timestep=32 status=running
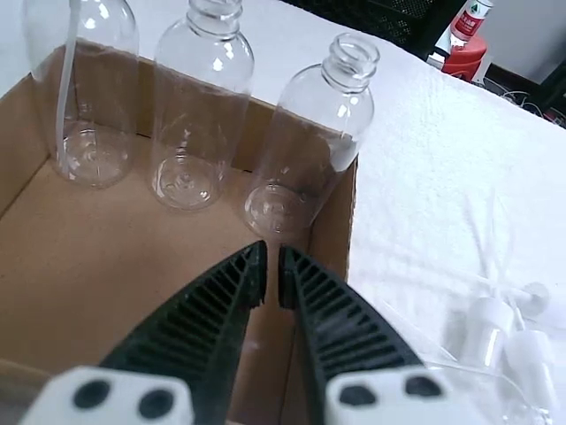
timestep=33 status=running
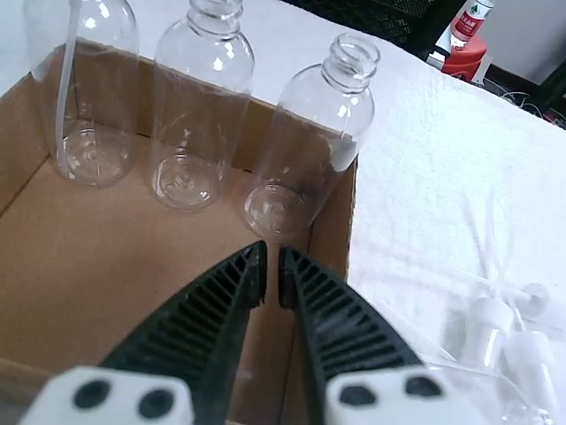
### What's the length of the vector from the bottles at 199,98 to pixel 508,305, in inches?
9.4

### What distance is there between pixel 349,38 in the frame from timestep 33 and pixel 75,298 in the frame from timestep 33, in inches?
6.4

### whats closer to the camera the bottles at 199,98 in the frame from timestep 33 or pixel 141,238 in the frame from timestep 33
bottles at 199,98 in the frame from timestep 33

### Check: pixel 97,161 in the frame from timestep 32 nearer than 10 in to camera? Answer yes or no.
yes

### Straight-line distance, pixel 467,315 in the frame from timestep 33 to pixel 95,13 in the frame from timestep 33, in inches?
9.9

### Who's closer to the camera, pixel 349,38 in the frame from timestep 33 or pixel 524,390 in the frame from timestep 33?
pixel 349,38 in the frame from timestep 33

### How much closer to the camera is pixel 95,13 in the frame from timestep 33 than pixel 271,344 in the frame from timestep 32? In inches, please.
2.0

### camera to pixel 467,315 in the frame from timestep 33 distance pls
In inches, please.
9.8

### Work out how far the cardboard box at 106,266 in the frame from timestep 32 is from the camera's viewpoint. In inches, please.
7.8

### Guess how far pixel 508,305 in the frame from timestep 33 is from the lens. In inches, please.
10.7

